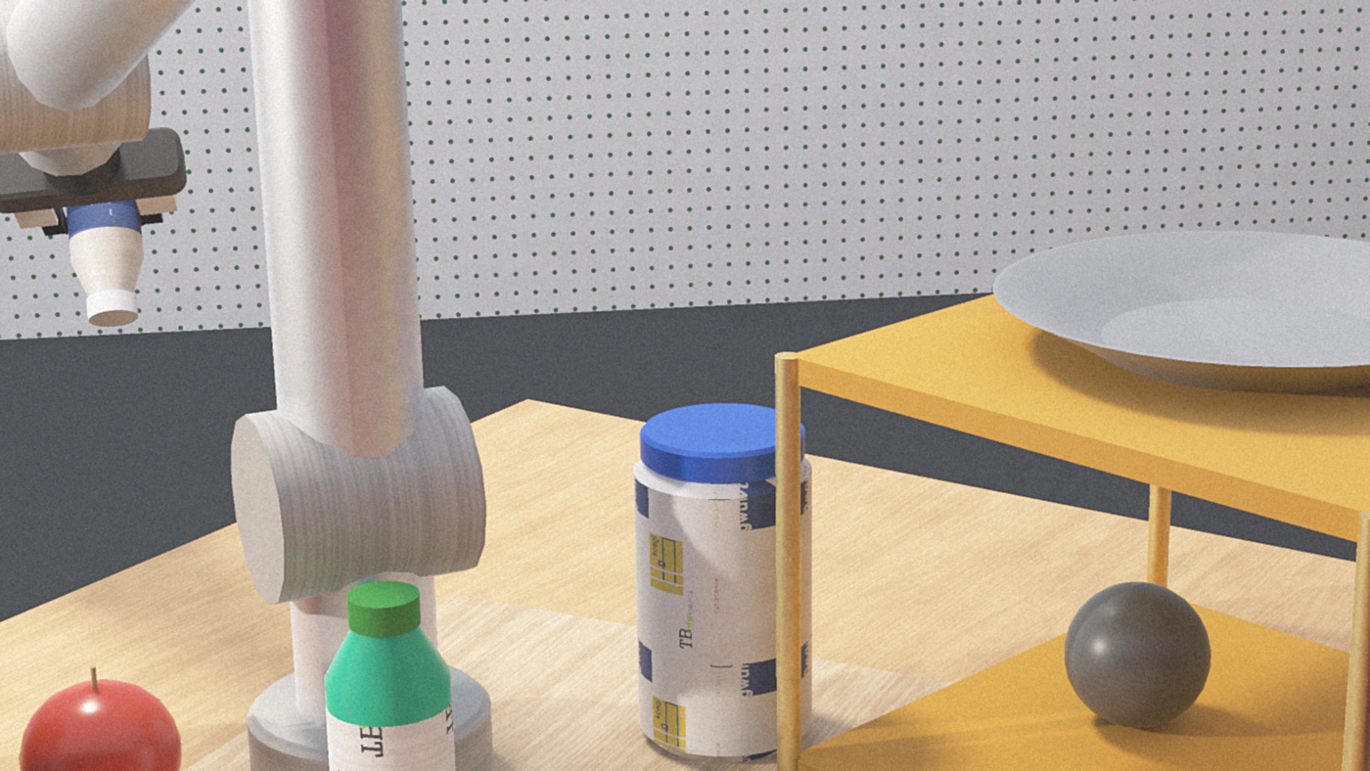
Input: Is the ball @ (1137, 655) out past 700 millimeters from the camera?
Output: yes
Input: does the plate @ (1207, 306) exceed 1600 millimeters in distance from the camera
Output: no
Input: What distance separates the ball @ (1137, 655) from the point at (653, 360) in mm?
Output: 3150 millimeters
